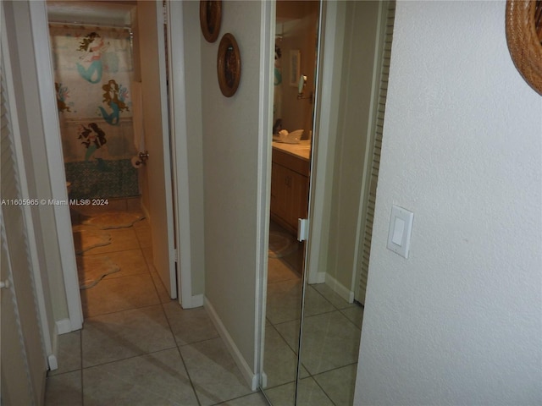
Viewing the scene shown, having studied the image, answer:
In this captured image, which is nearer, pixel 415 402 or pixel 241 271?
pixel 415 402

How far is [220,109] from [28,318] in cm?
124

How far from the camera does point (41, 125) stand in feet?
6.75

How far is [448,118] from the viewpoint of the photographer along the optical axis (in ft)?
2.51

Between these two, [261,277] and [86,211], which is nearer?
[261,277]

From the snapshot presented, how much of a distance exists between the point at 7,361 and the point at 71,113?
365 cm

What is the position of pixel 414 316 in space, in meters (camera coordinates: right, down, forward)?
(0.32, 0.25, 0.90)

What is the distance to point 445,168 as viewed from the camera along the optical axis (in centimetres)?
78

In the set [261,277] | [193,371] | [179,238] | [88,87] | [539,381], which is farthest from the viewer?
[88,87]

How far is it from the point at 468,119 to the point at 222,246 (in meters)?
1.62

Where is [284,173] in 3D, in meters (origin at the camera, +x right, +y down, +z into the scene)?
(0.05, -0.11, 1.58)

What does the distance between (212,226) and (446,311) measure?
5.41 feet

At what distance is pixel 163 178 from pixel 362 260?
1559mm

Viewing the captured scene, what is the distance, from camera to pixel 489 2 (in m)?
0.66

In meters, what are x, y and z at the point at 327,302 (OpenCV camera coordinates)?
(0.20, 0.36, 1.46)

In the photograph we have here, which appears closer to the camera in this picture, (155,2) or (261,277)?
(261,277)

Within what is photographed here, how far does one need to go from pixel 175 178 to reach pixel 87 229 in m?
1.98

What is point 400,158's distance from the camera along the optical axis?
0.89 metres

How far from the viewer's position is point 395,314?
952 mm

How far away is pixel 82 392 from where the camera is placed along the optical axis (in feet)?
6.28

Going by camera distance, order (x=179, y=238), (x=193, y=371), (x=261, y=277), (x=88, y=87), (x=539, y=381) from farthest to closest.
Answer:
(x=88, y=87) → (x=179, y=238) → (x=193, y=371) → (x=261, y=277) → (x=539, y=381)

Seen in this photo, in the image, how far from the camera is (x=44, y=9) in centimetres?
194

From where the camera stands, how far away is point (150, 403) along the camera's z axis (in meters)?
1.88
